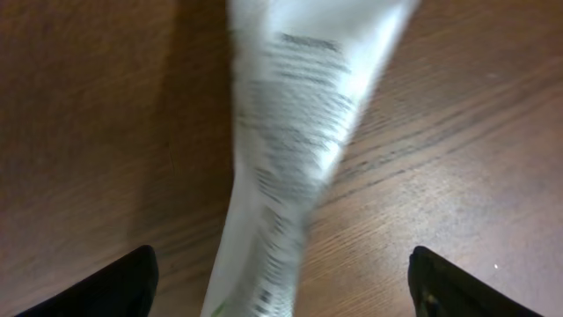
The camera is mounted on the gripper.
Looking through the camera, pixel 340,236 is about 17 centimetres away.
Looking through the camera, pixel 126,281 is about 8 centimetres away.
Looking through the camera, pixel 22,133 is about 13 centimetres away.
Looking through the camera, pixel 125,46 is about 13 centimetres away.
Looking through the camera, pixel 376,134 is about 16 centimetres away.
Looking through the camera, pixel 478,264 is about 20 centimetres away.
